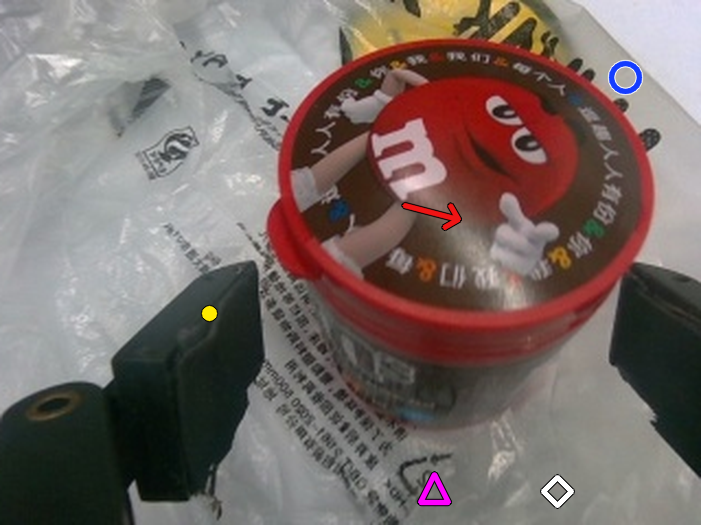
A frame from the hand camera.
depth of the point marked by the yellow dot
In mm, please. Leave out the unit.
78
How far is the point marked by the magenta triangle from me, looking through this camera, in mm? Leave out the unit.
116
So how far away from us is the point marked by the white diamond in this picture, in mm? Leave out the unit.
111
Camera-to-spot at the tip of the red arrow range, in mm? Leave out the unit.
72
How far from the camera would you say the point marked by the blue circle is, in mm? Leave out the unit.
194
